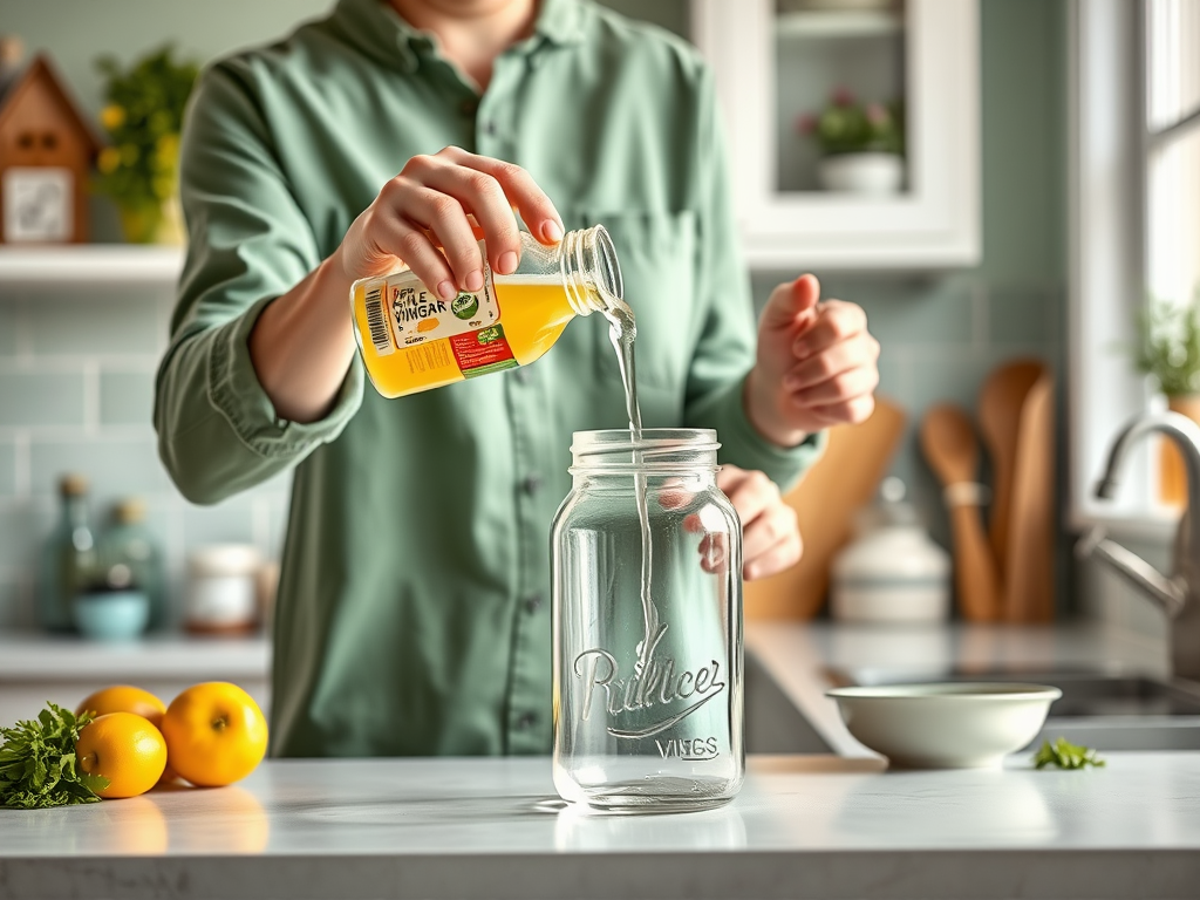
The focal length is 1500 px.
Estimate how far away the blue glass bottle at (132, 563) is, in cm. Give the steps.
Edges: (129, 498), (149, 628)
Physical size across the view: about 23.6 cm
Size in the image = sqrt((149 - 129)^2 + (628 - 498)^2) = 132 px
Depth = focal length * physical size / size in the image = 1500 * 23.6 / 132 = 268.2 cm
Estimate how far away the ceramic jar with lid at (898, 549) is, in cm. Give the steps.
Edges: (890, 476), (890, 623)
Physical size across the view: about 25.4 cm
Size in the image = 623 - 476 = 147 px
Depth = focal length * physical size / size in the image = 1500 * 25.4 / 147 = 259.2 cm
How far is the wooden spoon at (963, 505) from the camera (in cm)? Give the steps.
Edges: (941, 404), (992, 622)
Physical size across the view: about 39.8 cm
Size in the image = sqrt((992 - 941)^2 + (622 - 404)^2) = 224 px
Depth = focal length * physical size / size in the image = 1500 * 39.8 / 224 = 266.5 cm
